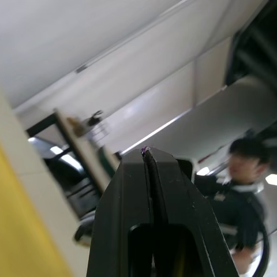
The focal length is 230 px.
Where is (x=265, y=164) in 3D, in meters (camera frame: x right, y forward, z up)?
(0.545, 1.010, -0.111)

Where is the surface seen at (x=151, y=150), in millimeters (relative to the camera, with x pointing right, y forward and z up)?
(5, 89, -5)

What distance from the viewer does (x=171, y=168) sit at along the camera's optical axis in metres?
0.074

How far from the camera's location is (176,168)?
7.4 cm

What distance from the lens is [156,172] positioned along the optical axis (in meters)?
0.073

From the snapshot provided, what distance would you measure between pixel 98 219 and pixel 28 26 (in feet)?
3.124

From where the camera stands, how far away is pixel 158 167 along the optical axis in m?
0.074

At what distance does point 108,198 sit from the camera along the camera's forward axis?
0.217ft

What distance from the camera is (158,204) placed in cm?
6.4

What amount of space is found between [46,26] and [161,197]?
3.230 feet

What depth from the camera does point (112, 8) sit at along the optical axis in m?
1.011

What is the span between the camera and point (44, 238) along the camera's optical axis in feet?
1.362

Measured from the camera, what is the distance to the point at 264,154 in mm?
1009

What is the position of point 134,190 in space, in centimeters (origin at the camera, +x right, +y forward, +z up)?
(-0.1, 6.6, -1.5)
